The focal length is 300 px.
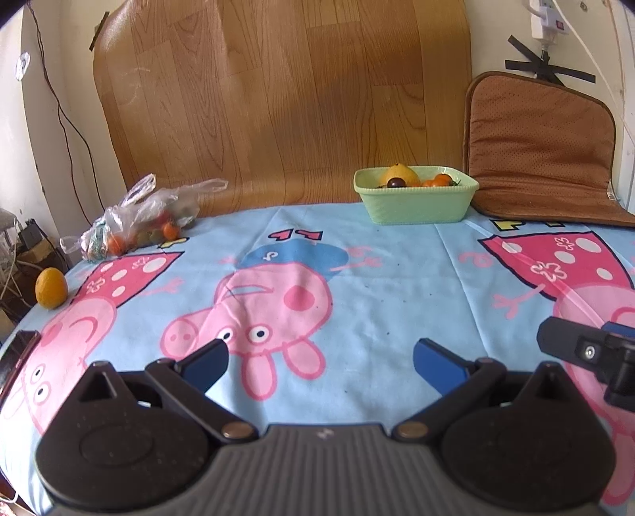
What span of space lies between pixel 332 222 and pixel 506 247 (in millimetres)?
235

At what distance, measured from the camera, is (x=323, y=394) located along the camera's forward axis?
179mm

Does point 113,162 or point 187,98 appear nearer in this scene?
point 187,98

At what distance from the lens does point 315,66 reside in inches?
15.71

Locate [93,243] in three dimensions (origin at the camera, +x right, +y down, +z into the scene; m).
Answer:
(-0.425, -0.053, 0.417)

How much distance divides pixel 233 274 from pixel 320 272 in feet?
0.33

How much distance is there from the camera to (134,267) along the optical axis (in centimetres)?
38.4

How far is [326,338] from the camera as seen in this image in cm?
22.2

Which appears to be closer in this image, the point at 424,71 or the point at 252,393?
the point at 252,393

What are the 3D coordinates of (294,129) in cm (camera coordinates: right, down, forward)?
(-5.4, -25.3, 47.7)

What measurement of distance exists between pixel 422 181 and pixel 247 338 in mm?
403

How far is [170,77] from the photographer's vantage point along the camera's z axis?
42.7 cm

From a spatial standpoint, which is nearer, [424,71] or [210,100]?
[424,71]

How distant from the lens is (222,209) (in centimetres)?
53.6

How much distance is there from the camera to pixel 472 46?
34.5 centimetres

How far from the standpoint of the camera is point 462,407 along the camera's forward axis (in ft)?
0.22

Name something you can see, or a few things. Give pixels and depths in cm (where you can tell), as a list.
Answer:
- brown cushion [544, 150]: 40.1 cm
- wood-pattern board [278, 99]: 44.3 cm
- yellow lemon [399, 174]: 43.1 cm
- clear plastic bag [139, 216]
- pale green basket [417, 206]: 36.0 cm
- blue cartoon-pig tablecloth [377, 277]: 28.1 cm

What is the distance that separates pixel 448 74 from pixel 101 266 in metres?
0.68
